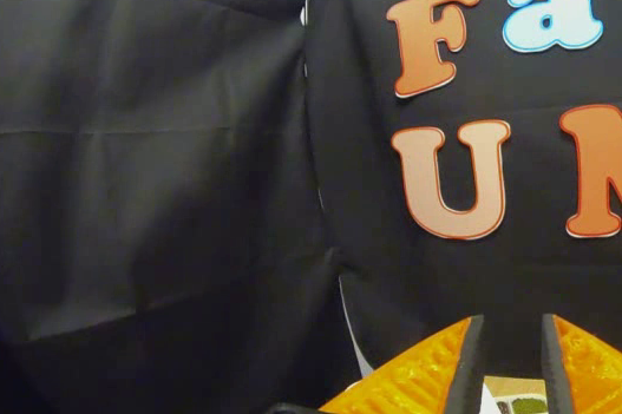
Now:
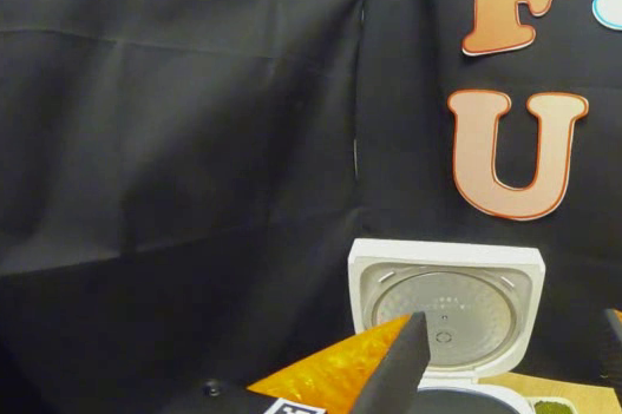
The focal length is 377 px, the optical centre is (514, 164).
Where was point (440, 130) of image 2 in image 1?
[391, 168]
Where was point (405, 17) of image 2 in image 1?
[342, 67]
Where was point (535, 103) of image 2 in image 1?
[464, 133]
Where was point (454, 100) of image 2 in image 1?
[397, 141]
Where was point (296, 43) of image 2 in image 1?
[249, 107]
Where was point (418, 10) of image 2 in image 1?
[352, 58]
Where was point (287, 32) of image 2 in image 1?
[239, 99]
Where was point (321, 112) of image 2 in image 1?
[283, 166]
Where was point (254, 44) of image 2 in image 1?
[212, 115]
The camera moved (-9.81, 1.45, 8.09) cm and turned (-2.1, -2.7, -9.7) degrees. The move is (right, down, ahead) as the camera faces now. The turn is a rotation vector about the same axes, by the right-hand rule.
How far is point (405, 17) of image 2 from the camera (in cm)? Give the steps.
Match in image 1: (342, 67)
Lens distortion: too large to triangulate
Depth ≈ 91.2 cm
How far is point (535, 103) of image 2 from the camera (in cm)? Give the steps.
Match in image 1: (464, 133)
Lens distortion: too large to triangulate
Depth ≈ 79.2 cm
